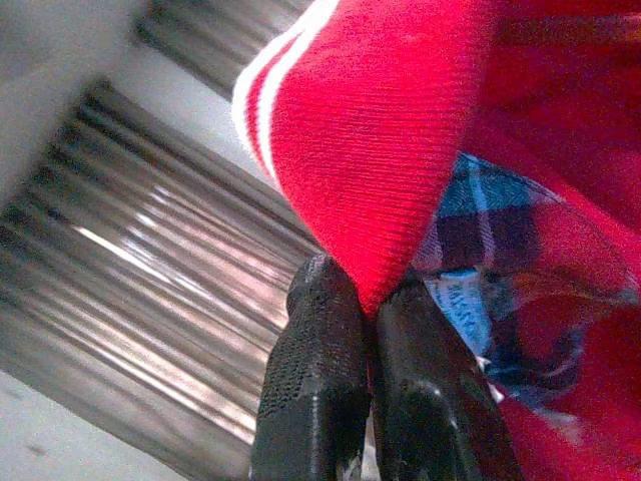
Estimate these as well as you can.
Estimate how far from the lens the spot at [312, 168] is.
roughly 3.0 inches
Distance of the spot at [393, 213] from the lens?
roughly 2.7 inches
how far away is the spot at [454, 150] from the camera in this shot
roughly 2.7 inches
